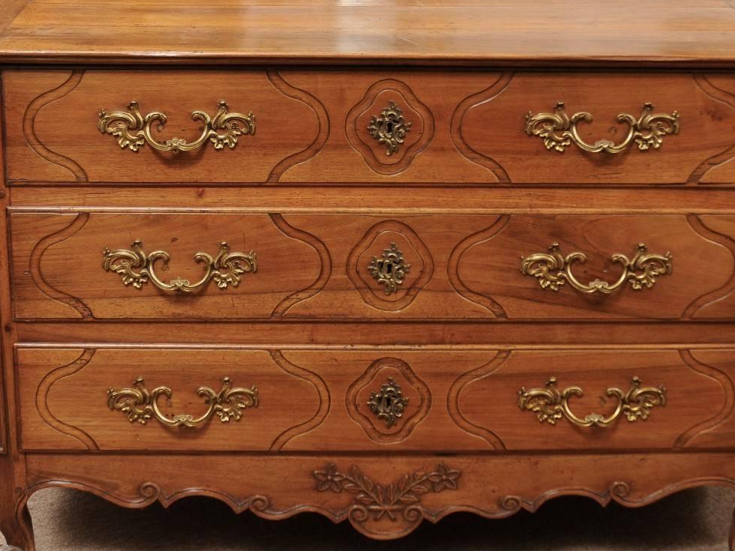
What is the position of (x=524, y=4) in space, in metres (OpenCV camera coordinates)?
(0.25, -0.44, 2.22)

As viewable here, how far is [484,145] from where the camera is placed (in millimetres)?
1928

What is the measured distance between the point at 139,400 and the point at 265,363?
0.19 m

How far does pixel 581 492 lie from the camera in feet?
6.81

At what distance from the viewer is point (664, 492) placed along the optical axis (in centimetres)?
207

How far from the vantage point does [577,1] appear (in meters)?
2.24

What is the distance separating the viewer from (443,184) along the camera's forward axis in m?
1.95

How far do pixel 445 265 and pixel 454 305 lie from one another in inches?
2.5

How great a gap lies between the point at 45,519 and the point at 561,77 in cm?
114

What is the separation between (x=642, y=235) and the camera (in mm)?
1960

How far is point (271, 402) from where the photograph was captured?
203cm

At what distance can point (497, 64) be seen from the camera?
1886 millimetres

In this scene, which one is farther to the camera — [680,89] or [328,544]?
[328,544]

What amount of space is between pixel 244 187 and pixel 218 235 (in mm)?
77

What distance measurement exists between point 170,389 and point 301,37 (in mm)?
544

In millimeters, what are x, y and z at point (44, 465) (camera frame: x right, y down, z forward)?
(-480, 282, 2075)

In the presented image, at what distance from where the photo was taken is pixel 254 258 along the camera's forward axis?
1.97 m

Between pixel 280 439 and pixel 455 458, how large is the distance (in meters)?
0.26

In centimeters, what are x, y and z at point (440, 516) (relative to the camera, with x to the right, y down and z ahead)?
(11, 36, 209)
